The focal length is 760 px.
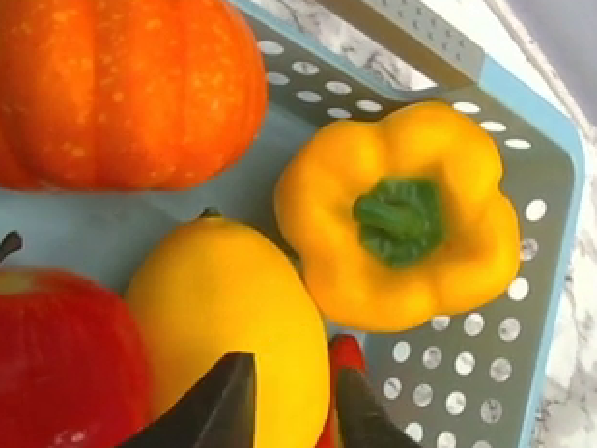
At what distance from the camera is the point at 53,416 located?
15.7cm

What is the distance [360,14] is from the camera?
212 millimetres

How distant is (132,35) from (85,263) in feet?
0.309

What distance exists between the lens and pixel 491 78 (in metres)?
0.237

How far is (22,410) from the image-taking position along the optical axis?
0.153 metres

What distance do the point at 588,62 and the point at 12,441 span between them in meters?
0.345

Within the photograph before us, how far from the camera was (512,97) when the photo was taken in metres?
0.243

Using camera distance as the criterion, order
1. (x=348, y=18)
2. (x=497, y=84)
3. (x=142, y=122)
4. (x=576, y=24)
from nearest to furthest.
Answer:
(x=142, y=122) → (x=348, y=18) → (x=497, y=84) → (x=576, y=24)

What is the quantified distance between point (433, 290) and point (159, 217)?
0.096 metres

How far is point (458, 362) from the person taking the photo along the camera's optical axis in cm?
27.2

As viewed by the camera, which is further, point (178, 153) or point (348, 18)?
point (348, 18)

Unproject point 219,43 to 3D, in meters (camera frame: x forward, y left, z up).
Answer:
(0.182, 0.018, 0.042)

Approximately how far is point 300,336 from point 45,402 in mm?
79

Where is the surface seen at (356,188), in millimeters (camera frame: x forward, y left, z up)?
(225, -17, 10)

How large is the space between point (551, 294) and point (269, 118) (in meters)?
0.119

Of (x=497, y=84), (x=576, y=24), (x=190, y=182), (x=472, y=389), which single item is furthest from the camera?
(x=576, y=24)

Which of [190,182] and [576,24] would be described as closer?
[190,182]

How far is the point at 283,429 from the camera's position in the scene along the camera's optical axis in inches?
8.17

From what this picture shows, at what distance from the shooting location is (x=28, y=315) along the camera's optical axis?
161 millimetres

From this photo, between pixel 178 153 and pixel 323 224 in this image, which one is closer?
pixel 178 153

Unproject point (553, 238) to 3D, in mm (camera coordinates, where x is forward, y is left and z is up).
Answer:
(264, -90, -5)

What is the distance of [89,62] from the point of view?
0.554 feet

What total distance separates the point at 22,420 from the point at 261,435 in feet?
0.234
